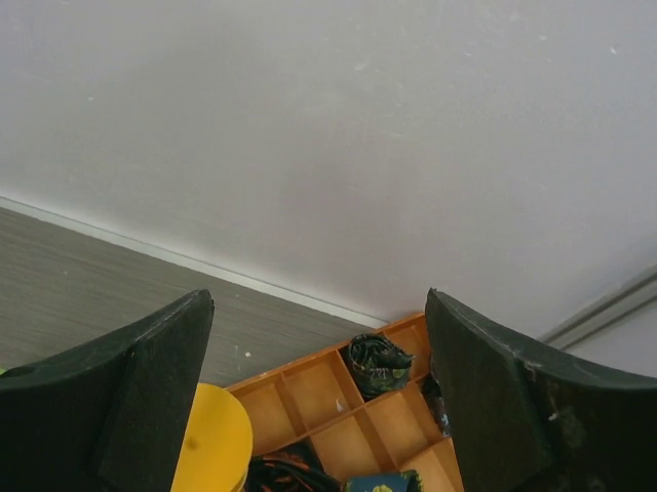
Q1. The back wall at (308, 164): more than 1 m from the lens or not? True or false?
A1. false

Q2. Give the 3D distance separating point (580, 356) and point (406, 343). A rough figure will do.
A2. 0.25 m

